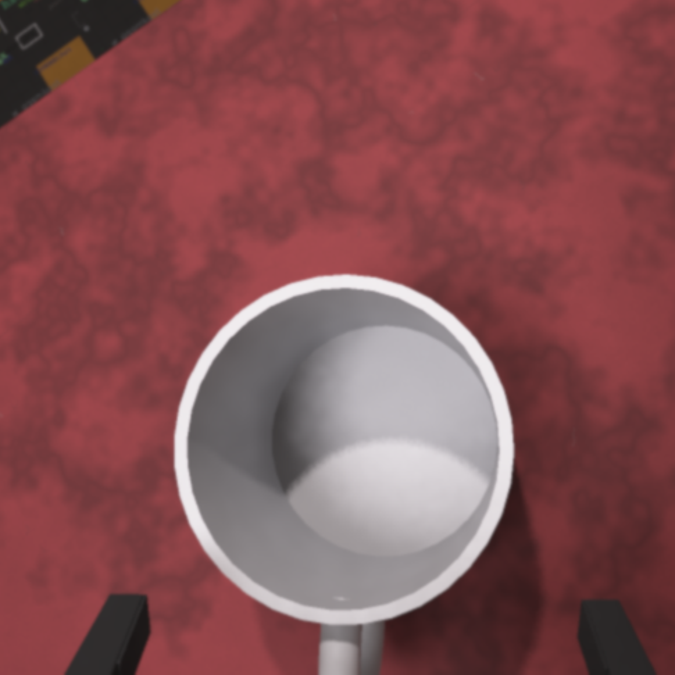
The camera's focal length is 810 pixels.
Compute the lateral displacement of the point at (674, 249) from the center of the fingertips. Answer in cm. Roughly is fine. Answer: 10 centimeters right
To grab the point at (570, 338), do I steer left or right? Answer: right
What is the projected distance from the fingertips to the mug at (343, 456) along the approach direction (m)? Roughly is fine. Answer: 0.10 meters
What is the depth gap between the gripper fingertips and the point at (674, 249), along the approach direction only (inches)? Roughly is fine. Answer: 5 inches
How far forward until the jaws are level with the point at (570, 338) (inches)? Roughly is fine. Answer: 4 inches
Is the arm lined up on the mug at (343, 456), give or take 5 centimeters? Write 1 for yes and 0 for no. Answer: 1
